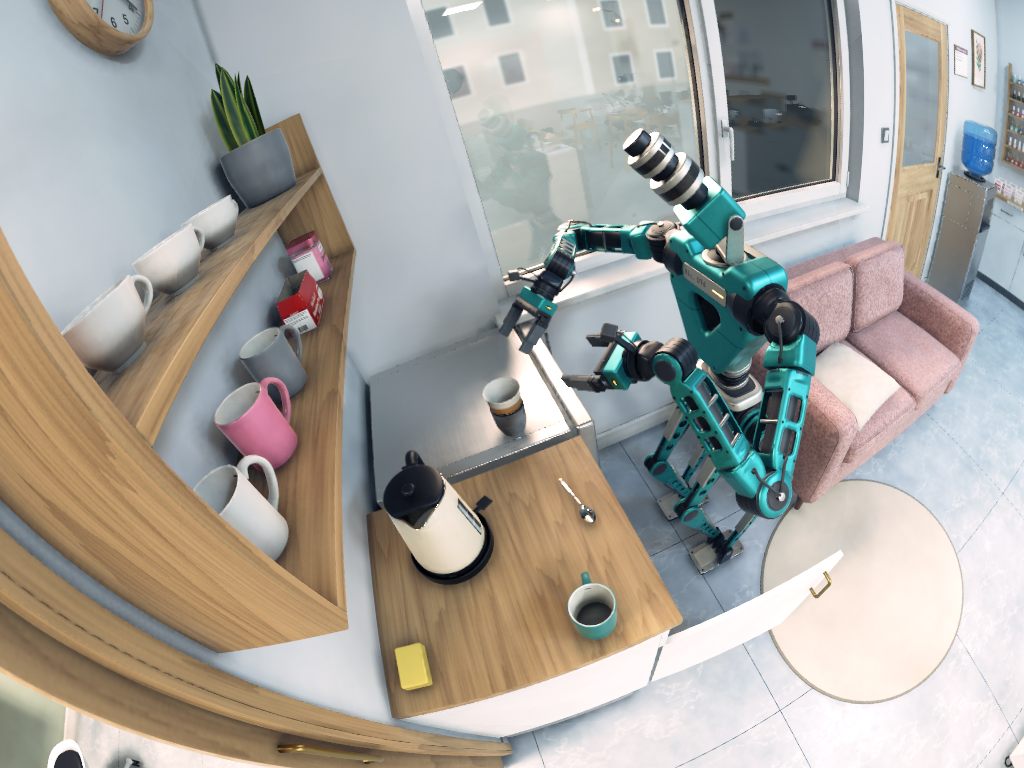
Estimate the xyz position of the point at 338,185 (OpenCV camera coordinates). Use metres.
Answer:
(-0.485, -0.555, 1.060)

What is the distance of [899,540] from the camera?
121.3 cm

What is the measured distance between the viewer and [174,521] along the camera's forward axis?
211mm

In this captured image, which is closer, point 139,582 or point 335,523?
point 139,582

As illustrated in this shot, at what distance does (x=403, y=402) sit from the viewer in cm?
127.8

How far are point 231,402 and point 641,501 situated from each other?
1650 mm

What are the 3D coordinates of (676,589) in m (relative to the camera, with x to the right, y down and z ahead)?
(0.623, 0.778, 1.437)

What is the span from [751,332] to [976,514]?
72.11 inches

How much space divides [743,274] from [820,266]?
1.205 m

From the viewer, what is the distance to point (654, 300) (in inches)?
63.45

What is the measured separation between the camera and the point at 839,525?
4.522 ft

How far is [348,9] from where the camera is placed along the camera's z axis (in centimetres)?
76.8

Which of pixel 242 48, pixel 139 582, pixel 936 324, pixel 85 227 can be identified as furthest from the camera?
pixel 936 324

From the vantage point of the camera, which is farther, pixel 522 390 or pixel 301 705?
pixel 522 390

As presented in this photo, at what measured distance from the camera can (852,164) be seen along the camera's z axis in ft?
4.957

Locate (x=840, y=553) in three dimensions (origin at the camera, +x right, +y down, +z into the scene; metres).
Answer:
(0.782, 0.403, 0.770)

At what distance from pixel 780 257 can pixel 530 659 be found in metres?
1.884

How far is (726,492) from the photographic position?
1.679 m

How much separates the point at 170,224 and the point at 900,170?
3067mm

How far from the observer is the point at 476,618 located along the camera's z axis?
742 mm

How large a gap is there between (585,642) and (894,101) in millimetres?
2700

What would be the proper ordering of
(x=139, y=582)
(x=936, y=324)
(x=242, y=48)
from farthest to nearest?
(x=936, y=324) > (x=242, y=48) > (x=139, y=582)

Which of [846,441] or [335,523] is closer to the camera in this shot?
[335,523]
